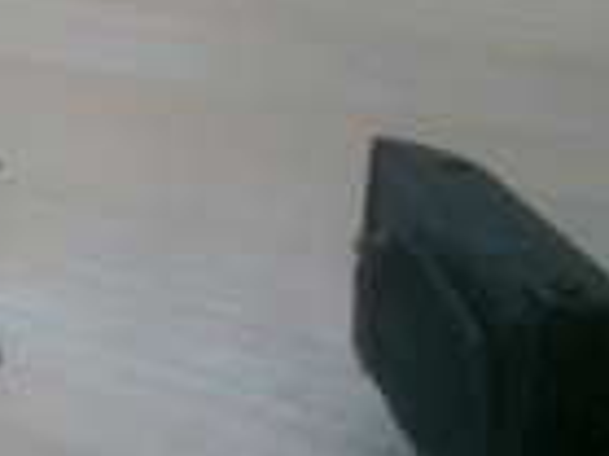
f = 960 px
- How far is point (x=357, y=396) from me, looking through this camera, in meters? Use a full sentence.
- Point (x=357, y=396) appears at a camera distance of 0.133 meters.
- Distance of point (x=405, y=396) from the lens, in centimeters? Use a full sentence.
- In camera coordinates, point (x=405, y=396) has a depth of 9.0 centimeters.
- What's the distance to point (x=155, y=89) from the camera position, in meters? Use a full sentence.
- The distance between the lens and point (x=155, y=89) is 0.167 meters.
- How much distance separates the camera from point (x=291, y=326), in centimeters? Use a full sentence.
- The distance between the lens and point (x=291, y=326) is 14.0 centimeters.
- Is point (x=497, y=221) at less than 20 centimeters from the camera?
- yes
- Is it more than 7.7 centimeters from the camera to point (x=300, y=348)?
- yes
